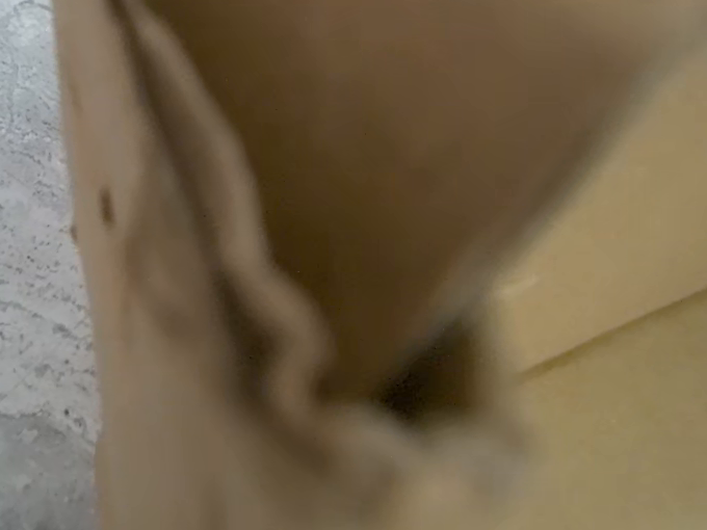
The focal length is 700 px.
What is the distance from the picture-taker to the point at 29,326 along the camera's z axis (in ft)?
0.542

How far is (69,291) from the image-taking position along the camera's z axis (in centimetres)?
17.1

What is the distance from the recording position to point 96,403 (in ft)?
0.546

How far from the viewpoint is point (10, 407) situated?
0.159 meters

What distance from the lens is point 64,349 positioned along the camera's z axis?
0.547 ft
